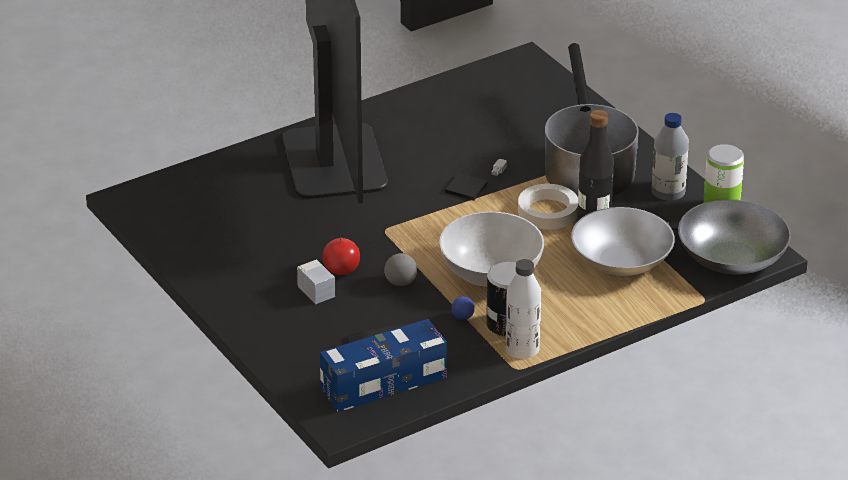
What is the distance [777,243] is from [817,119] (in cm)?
202.0

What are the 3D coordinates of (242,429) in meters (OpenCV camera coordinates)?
(-0.386, 0.403, 5.774)

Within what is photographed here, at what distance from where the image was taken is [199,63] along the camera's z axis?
6.94 meters

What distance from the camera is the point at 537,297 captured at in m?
4.48

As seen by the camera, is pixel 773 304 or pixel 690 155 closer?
pixel 773 304

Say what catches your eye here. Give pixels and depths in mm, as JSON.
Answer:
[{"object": "box", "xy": [383, 365], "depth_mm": 4422}, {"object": "ball", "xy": [463, 308], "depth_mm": 4603}]

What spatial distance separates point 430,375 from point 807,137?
7.953ft

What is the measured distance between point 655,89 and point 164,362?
5.221 ft

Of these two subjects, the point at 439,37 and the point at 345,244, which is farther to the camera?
the point at 439,37

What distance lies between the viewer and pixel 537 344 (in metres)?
4.54

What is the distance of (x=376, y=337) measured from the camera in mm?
4466

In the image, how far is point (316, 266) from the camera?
4680 millimetres

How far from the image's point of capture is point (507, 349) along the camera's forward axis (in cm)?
455.4

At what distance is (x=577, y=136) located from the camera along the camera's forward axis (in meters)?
5.03

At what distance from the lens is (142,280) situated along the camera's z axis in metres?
6.20

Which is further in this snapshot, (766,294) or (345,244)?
(766,294)

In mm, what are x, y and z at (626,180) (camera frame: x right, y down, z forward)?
(367, -108, 4929)

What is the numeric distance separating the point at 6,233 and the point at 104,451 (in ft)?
2.74
